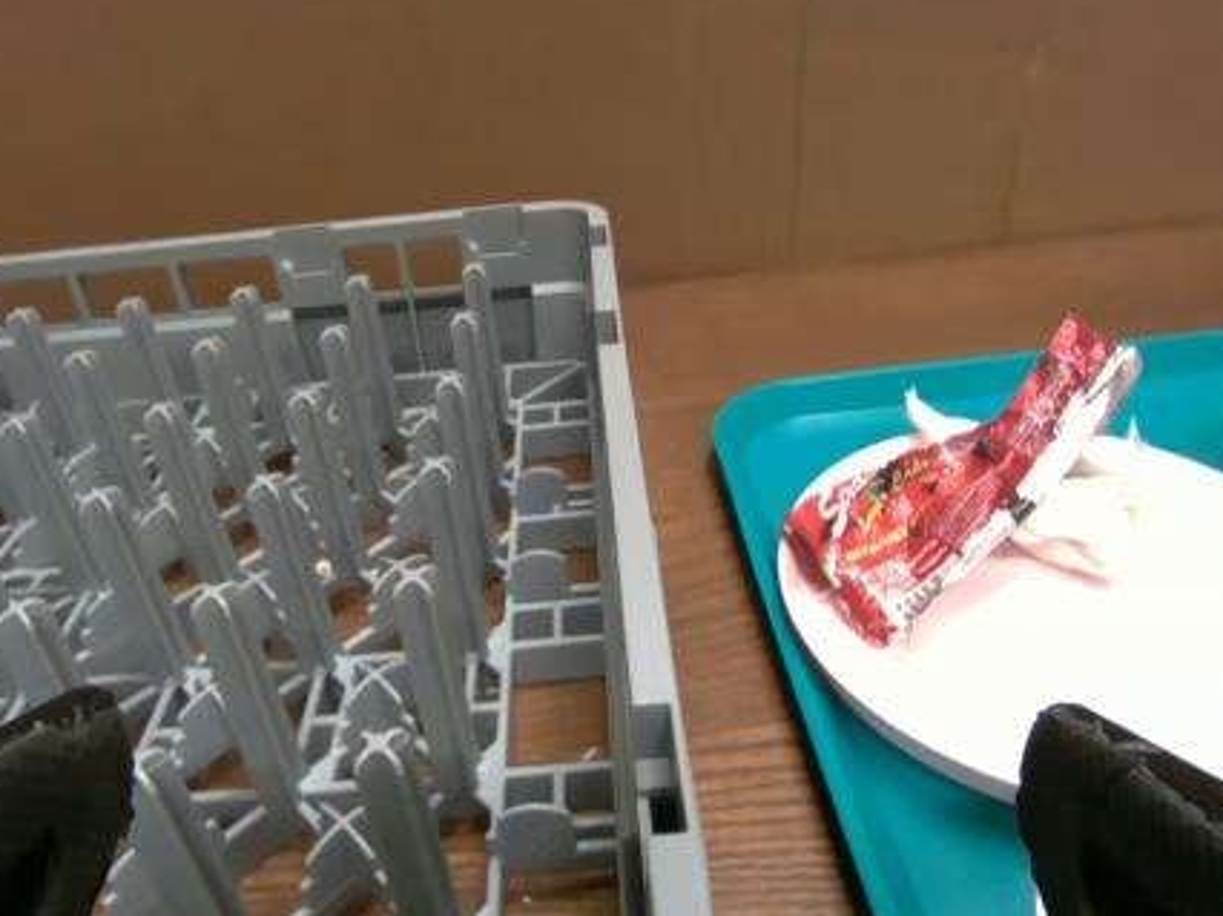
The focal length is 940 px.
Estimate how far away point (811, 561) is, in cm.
33.1
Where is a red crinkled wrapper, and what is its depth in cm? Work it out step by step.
Pixel: (879, 535)
Edge pixels: (829, 589), (1094, 331)
Span in pixels = √((1094 - 829)² + (589 - 331)²) = 370 px
Real span ≈ 13.0 cm
Depth = focal length · real span / span in pixels = 940 · 13.0 / 370 = 33.0 cm
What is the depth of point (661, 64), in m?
0.550
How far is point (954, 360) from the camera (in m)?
0.499
